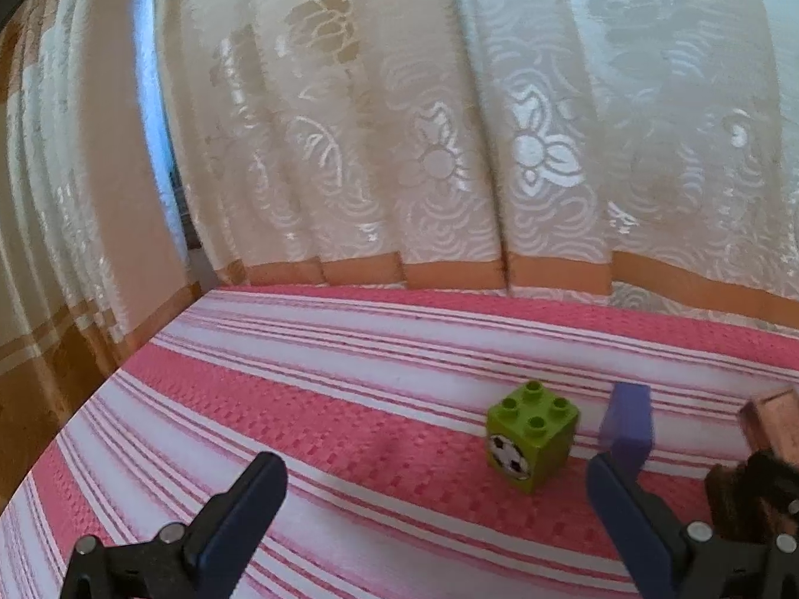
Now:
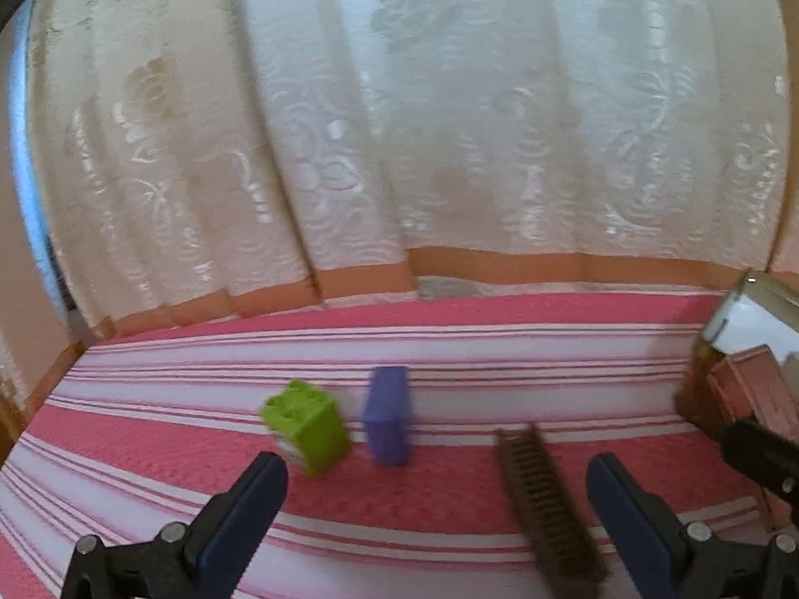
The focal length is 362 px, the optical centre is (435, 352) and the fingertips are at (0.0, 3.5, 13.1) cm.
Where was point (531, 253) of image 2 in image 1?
[726, 281]
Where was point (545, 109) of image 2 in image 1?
[765, 141]
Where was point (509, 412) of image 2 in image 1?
[721, 447]
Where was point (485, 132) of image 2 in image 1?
[707, 148]
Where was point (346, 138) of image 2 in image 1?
[578, 120]
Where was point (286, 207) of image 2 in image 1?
[491, 179]
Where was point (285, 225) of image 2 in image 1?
[488, 198]
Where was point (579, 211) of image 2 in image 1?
[771, 248]
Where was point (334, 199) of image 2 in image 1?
[552, 183]
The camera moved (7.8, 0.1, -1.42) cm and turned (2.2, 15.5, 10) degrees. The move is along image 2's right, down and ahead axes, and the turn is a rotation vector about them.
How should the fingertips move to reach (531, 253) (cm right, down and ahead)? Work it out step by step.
In image 1: (726, 281)
Lens distortion: too large to triangulate
Estimated depth ≈ 30.1 cm
Right of the camera ≈ 8.4 cm
Down from the camera ≈ -8.8 cm
Offset = (right, down, depth) − fingertips = (8.4, -8.8, 30.1) − (0.0, 3.5, 13.1) = (8.4, -12.3, 17.0) cm
Between the fingers? no
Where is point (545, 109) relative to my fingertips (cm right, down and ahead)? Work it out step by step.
In image 1: (765, 141)
Lens distortion: too large to triangulate
Estimated depth ≈ 21.4 cm
Right of the camera ≈ 8.1 cm
Down from the camera ≈ -18.0 cm
Offset = (right, down, depth) − fingertips = (8.1, -18.0, 21.4) − (0.0, 3.5, 13.1) = (8.1, -21.5, 8.3) cm
Between the fingers? no
